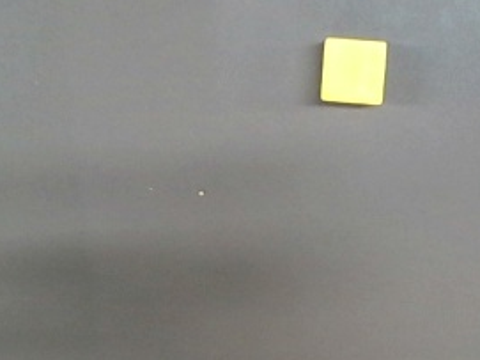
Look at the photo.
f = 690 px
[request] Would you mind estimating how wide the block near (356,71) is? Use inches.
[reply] About 2.1in.
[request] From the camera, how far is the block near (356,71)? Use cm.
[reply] Somewhere near 54.9cm.
